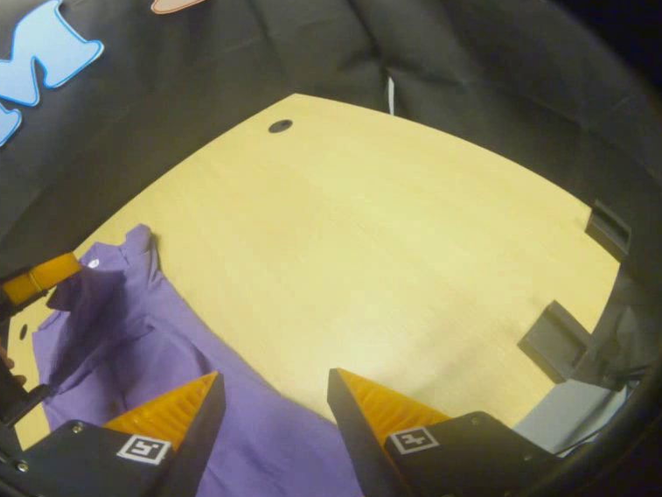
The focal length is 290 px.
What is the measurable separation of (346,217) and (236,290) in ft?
0.55

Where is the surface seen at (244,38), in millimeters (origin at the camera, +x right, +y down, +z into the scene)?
(-170, -590, 483)

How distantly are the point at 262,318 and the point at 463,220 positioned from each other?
0.26 meters

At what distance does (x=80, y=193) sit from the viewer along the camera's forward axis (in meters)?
0.48

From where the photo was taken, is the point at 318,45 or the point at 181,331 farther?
the point at 318,45

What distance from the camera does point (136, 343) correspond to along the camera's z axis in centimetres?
27.7

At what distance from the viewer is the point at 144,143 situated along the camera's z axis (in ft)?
1.73

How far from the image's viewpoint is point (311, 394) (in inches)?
8.70

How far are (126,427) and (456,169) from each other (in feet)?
1.42

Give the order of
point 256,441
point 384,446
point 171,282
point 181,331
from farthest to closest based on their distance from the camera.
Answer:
point 171,282 > point 181,331 > point 256,441 > point 384,446

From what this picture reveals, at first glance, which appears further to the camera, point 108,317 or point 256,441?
point 108,317

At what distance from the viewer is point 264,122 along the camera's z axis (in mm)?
622

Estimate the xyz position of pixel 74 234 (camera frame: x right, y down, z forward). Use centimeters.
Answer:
(-69.0, -4.4, 52.8)

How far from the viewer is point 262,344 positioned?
0.867ft

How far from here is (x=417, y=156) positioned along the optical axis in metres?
0.39

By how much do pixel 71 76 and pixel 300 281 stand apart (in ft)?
2.22

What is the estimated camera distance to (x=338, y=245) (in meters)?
0.32

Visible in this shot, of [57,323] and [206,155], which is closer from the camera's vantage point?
[57,323]

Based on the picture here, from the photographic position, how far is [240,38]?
47.6 cm

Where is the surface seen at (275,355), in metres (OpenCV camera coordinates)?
(-0.050, 0.120, 0.254)

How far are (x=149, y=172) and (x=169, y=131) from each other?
0.14 metres

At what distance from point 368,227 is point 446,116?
22.31 inches

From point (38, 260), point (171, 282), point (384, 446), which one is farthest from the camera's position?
point (38, 260)
